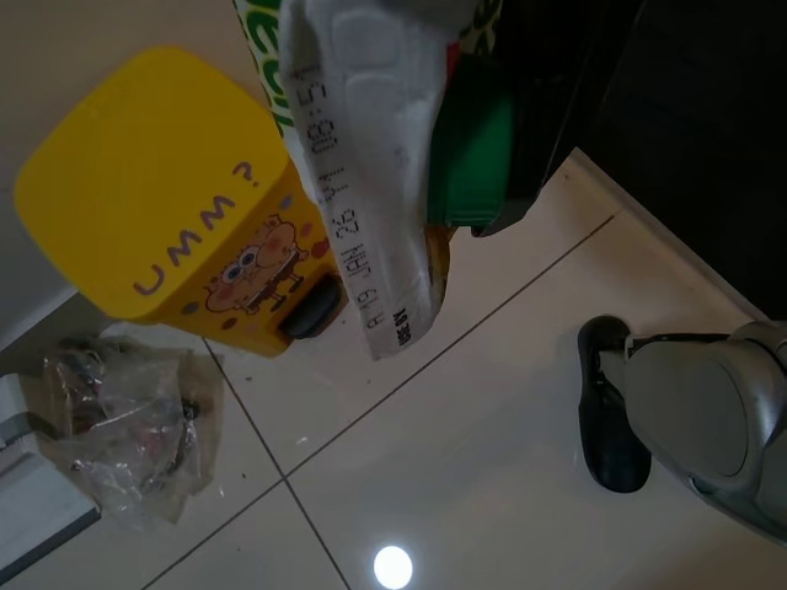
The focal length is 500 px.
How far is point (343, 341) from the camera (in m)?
0.666
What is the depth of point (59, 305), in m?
0.616
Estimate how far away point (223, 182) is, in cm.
40.5
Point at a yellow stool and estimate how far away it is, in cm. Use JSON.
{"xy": [162, 197], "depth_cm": 41.0}
